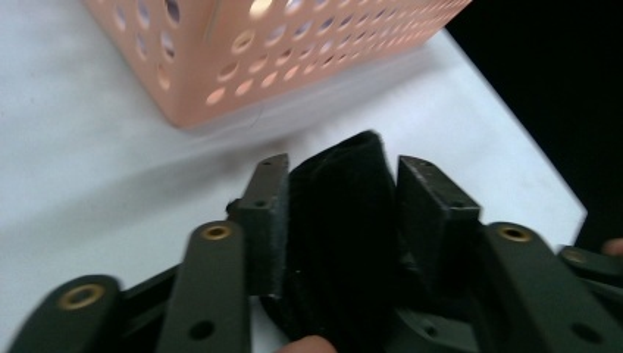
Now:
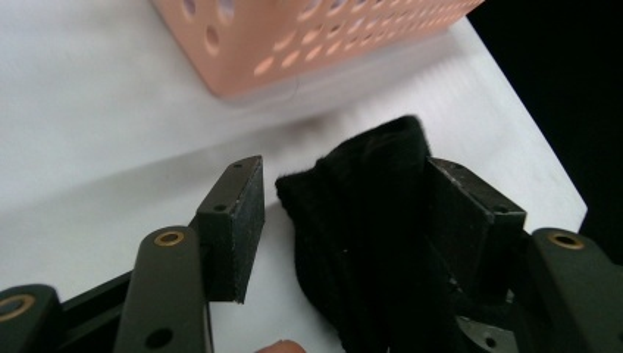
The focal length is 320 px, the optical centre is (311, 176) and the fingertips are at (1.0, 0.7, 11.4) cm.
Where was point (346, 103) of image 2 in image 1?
[312, 123]
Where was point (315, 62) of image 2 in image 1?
[275, 88]
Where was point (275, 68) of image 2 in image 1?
[229, 97]
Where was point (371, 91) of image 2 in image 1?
[340, 111]
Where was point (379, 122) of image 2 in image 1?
[343, 139]
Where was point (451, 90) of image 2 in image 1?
[429, 103]
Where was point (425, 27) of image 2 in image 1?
[393, 45]
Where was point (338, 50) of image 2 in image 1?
[297, 75]
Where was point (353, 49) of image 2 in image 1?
[314, 72]
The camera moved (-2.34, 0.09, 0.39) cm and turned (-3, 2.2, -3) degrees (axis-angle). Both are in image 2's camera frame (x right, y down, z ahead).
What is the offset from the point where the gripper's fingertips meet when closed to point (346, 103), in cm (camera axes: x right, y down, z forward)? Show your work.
Same point in image 1: (312, 123)
Lens distortion: small
With the camera's turn undone = (312, 123) rotated by (3, -2.2, 3) degrees = (303, 105)
Disparity in x = 303 − 346 = -43 px
Pixels from centre = 303 − 311 = -8 px
Depth = (focal length × move right − pixels from centre × move ahead) / disparity = (320 × (-2.34) − (-8) × 0.39) / (-43) = (-748.8 − (-3.12)) / (-43) = -745.68 / (-43) = 17.3 cm
Right of the camera = (x − centre x) × depth / focal length = (346 − 311) × 17.3 / 320 = 1.9 cm
Down from the camera = (y − centre y) × depth / focal length = (103 − 176) × 17.3 / 320 = -3.9 cm
Offset = (right, down, depth) − fingertips = (1.9, -3.9, 17.3) − (1.0, 0.7, 11.4) = (0.9, -4.6, 5.9) cm
Is that point where the fingertips would close? no
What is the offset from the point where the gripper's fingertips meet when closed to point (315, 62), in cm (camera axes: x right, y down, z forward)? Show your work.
Same point in image 1: (275, 88)
Lens distortion: small
With the camera's turn undone = (275, 88) rotated by (3, -2.2, 3) degrees = (267, 67)
Disparity in x = 267 − 315 = -48 px
Pixels from centre = 267 − 311 = -44 px
Depth = (focal length × move right − pixels from centre × move ahead) / disparity = (320 × (-2.34) − (-44) × 0.39) / (-48) = (-748.8 − (-17.16)) / (-48) = -731.64 / (-48) = 15.2 cm
Right of the camera = (x − centre x) × depth / focal length = (315 − 311) × 15.2 / 320 = 0.2 cm
Down from the camera = (y − centre y) × depth / focal length = (62 − 176) × 15.2 / 320 = -5.4 cm
Offset = (right, down, depth) − fingertips = (0.2, -5.4, 15.2) − (1.0, 0.7, 11.4) = (-0.8, -6.1, 3.8) cm
Is that point where the fingertips would close? no
